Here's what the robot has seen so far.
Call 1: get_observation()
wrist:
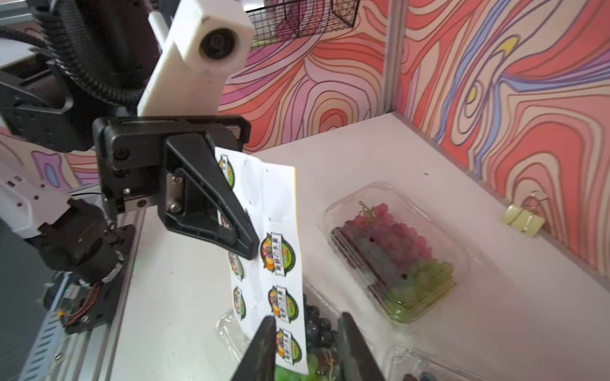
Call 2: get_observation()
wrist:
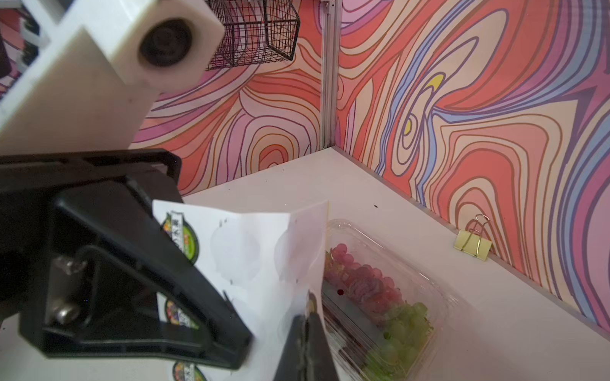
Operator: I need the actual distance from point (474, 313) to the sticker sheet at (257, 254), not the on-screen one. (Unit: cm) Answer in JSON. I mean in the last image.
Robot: {"value_cm": 42.0}
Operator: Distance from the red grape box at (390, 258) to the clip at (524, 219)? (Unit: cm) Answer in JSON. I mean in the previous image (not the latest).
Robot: {"value_cm": 27.6}
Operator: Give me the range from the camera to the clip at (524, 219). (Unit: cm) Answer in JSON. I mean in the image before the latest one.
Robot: {"value_cm": 45.2}
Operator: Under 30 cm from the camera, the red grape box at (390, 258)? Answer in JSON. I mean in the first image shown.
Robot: {"value": false}
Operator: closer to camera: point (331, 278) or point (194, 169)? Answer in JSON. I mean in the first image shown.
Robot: {"value": "point (194, 169)"}
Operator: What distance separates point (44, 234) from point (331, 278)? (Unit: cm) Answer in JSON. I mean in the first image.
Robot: {"value_cm": 43.1}
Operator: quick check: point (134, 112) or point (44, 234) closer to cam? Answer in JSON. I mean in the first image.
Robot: {"value": "point (134, 112)"}
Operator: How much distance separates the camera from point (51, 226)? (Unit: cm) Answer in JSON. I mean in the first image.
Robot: {"value_cm": 38.3}
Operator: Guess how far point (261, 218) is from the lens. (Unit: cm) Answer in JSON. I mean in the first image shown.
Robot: {"value_cm": 14.1}
